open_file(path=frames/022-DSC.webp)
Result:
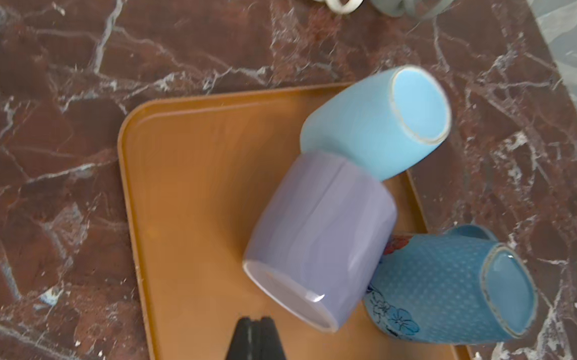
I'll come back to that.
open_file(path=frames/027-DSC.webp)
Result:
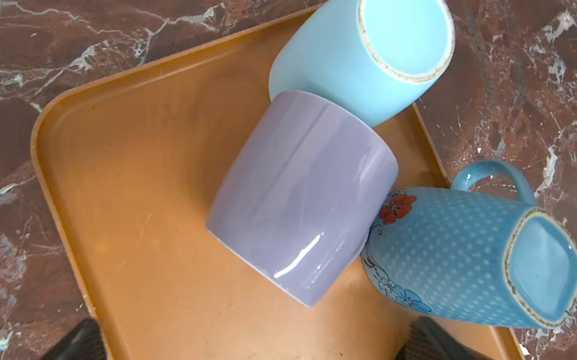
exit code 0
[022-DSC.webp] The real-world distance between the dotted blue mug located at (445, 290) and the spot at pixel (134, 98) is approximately twenty-six centimetres.
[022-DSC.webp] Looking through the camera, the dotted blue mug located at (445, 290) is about twenty-five centimetres away.
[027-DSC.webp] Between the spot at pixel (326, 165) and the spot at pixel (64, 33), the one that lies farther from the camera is the spot at pixel (64, 33).
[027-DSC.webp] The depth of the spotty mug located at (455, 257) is twenty centimetres.
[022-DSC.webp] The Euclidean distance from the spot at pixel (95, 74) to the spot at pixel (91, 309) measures sixteen centimetres.
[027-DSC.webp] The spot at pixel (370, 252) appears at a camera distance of twenty-five centimetres.
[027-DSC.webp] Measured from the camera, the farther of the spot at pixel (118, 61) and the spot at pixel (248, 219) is the spot at pixel (118, 61).
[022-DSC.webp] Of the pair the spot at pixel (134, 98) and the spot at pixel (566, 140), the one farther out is the spot at pixel (566, 140).
